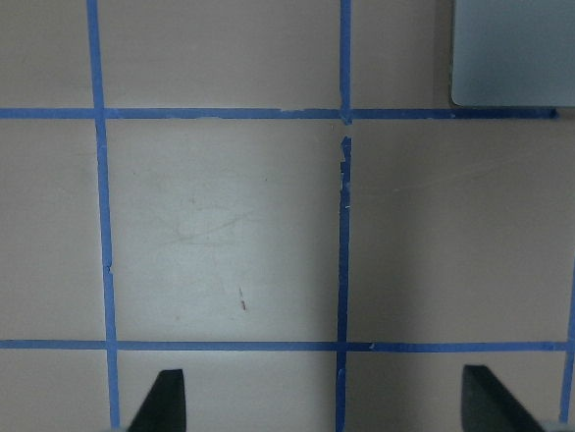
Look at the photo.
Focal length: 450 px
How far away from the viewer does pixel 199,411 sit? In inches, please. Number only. 19.4
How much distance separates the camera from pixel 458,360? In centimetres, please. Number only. 48.2
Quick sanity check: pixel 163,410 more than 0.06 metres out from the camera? yes
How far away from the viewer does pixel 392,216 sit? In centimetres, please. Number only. 45.9
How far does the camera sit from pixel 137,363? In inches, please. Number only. 19.0
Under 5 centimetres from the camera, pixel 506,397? no
